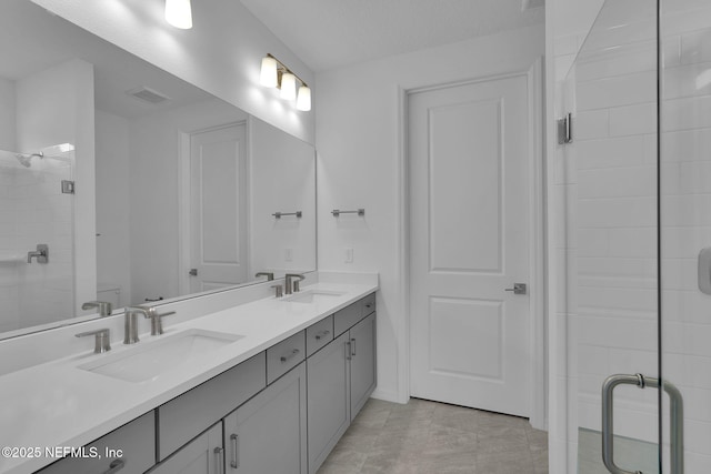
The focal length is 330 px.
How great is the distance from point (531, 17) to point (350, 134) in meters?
1.33

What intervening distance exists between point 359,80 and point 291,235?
4.18ft

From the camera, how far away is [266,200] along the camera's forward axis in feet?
6.98

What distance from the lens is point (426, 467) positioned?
1.72 m

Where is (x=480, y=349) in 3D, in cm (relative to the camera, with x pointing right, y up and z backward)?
(86, -77, -228)

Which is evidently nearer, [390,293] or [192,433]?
[192,433]

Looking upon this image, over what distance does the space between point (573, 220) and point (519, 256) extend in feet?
3.29

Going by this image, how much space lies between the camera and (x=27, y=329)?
1.01 meters

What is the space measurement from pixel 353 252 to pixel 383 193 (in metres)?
0.50

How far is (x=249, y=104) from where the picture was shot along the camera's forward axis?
1950 mm

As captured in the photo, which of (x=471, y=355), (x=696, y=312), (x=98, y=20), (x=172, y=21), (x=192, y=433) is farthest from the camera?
(x=471, y=355)

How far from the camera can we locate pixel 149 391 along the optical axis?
810 millimetres

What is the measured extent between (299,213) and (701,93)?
6.88 feet

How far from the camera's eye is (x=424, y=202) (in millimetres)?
2414

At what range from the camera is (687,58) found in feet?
2.42

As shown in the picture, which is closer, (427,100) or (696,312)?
(696,312)

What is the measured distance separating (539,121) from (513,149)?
0.21 m

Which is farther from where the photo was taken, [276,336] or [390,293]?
[390,293]

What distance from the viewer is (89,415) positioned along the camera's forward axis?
0.71 meters

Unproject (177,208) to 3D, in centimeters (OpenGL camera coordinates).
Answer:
(-83, 13, -154)

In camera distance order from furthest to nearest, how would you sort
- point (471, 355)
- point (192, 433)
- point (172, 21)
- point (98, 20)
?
point (471, 355)
point (172, 21)
point (98, 20)
point (192, 433)

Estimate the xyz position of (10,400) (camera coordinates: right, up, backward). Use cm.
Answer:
(-82, -39, -79)

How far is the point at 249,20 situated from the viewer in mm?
1945
